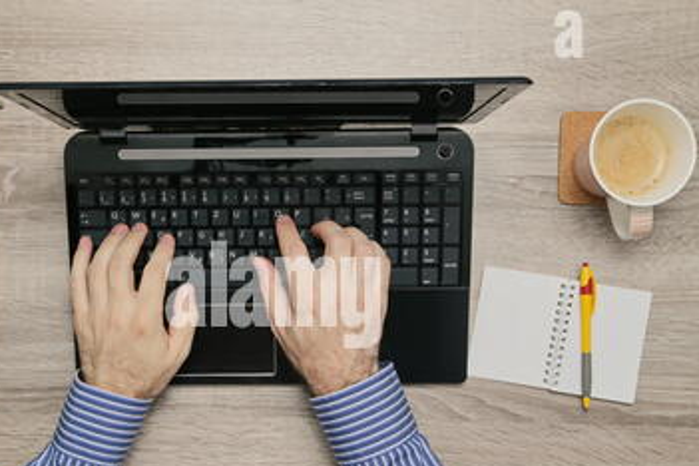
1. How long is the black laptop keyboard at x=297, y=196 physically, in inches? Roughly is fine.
13
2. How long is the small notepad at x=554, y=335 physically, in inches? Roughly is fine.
6
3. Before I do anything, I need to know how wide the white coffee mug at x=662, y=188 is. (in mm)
92
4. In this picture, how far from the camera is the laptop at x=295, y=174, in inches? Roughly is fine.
40
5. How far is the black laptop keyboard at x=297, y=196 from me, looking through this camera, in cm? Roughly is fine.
102
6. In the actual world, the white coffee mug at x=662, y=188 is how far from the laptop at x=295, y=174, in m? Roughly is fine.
0.32
